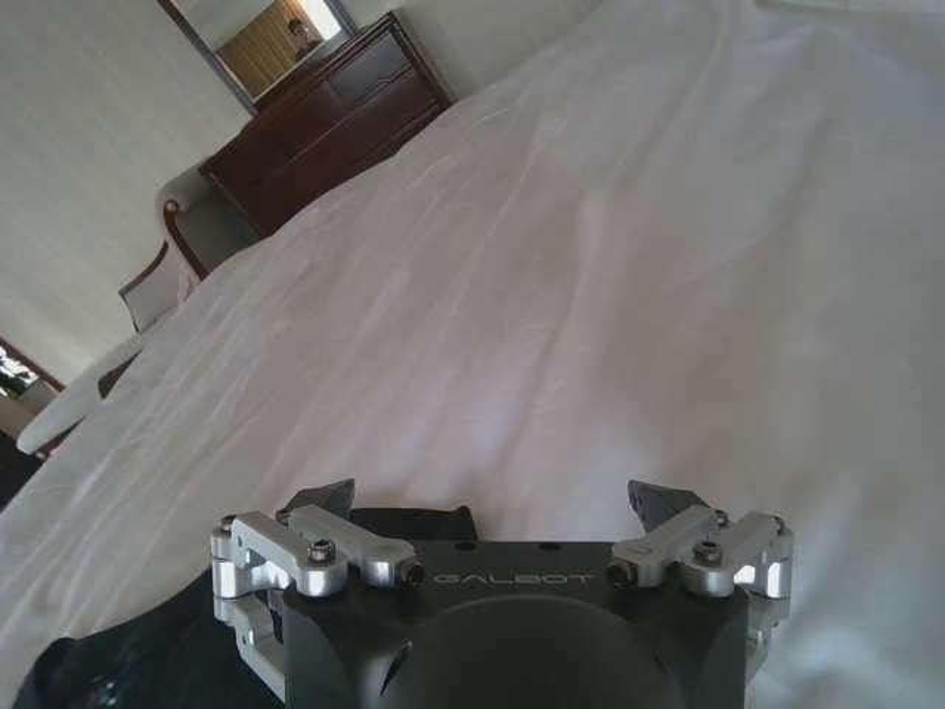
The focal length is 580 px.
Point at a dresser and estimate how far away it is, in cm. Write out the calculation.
Position in the image: (346, 114)
Opposite edges: (227, 196), (422, 61)
Size in the image = √((422 - 227)² + (196 - 61)²) = 237 px
True size ≈ 113.9 cm
Distance from the camera = focal length × true size / size in the image = 580 × 113.9 / 237 = 278.7 cm
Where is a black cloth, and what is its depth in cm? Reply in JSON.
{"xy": [172, 656], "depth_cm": 31.7}
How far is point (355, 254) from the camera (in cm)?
73.8
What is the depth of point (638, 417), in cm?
26.1
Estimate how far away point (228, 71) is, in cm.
279.7
